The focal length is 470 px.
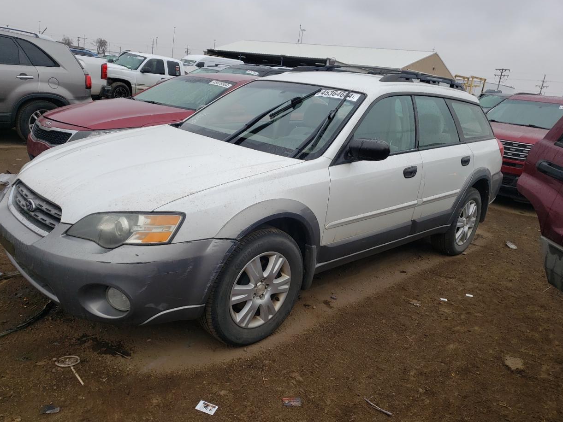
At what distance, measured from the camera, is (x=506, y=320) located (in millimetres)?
3858

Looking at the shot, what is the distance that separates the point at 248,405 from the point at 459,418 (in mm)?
1181

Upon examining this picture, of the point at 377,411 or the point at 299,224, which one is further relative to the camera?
the point at 299,224

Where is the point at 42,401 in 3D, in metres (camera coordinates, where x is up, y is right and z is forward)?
(-0.96, -1.21, 2.36)

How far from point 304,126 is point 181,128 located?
1.11 metres

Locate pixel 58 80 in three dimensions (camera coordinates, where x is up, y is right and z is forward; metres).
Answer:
(2.18, -3.73, 7.76)

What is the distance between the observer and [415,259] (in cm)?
499

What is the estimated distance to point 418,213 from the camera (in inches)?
164

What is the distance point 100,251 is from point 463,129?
378 cm

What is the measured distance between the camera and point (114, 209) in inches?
96.8

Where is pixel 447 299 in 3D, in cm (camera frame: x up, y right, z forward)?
(-78, 146, 414)

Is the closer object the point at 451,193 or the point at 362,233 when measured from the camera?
the point at 362,233

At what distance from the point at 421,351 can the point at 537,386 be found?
0.72 metres

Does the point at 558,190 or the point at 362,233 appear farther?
the point at 362,233

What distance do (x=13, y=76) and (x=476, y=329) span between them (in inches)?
295

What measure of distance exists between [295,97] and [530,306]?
2795 mm

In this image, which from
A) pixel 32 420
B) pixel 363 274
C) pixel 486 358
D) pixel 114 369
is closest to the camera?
pixel 32 420

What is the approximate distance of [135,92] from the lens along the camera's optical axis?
565 inches

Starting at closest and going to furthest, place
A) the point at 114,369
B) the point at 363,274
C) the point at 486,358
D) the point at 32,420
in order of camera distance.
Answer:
the point at 32,420 < the point at 114,369 < the point at 486,358 < the point at 363,274

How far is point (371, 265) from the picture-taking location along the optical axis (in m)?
4.67

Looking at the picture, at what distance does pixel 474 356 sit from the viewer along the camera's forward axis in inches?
129

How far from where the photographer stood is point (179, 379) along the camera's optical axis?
8.69ft

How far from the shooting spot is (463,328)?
3641mm
